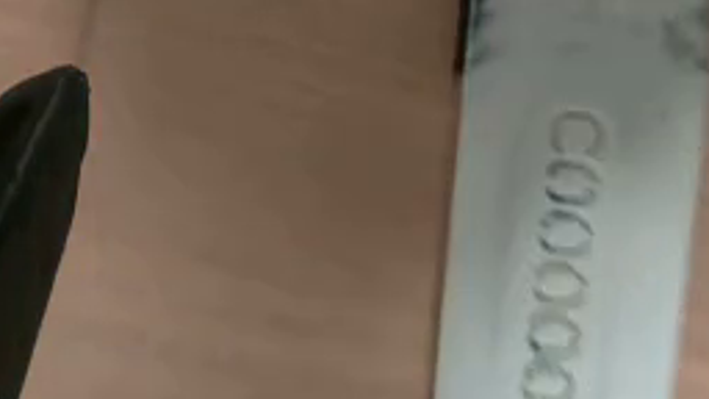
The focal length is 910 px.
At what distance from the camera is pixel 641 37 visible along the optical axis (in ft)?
0.457

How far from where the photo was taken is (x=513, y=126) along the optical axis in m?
0.140

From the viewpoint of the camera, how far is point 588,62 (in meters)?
0.139

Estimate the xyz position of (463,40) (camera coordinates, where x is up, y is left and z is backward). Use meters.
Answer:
(0.026, -0.017, -0.143)

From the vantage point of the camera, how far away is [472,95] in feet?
0.458

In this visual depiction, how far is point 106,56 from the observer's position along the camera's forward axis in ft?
0.484

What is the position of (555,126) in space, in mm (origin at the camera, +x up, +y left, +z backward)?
(12, -31, -140)

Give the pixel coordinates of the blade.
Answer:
(591,253)

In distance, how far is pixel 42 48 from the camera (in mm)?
146

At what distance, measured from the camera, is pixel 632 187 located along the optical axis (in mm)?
141

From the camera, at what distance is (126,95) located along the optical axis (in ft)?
0.493
